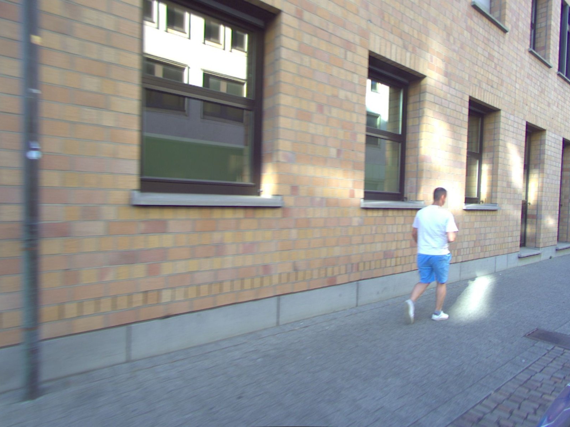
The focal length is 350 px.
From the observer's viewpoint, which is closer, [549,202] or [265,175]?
[265,175]

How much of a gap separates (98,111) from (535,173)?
35.6 ft

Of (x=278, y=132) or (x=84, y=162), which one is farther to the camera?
(x=278, y=132)

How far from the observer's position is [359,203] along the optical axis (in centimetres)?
489

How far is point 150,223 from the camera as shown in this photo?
10.5 ft

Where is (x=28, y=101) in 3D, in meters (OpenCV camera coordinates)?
(-1.76, -0.74, 2.47)

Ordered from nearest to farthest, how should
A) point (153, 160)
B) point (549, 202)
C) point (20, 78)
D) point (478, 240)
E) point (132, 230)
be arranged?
1. point (20, 78)
2. point (132, 230)
3. point (153, 160)
4. point (478, 240)
5. point (549, 202)

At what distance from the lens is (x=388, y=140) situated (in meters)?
6.23

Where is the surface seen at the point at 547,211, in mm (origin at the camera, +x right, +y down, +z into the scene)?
(7245, -52, 9585)

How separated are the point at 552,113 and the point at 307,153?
8972 millimetres

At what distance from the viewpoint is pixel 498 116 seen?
25.1ft

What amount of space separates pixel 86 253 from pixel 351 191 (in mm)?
3200

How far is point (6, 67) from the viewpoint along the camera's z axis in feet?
8.38

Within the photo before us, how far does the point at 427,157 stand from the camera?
5.87m

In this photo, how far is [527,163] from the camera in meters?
9.57

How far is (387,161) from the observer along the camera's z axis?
20.6 feet

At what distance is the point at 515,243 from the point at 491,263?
1339 mm

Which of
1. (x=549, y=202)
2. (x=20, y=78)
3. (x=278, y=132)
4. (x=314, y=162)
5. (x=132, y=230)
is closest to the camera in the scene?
(x=20, y=78)

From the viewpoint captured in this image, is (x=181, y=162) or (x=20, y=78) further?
(x=181, y=162)

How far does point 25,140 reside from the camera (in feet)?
8.27

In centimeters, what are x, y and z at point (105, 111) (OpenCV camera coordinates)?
(-147, -81, 294)

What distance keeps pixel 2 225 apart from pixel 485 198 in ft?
27.5

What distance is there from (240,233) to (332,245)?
1403mm
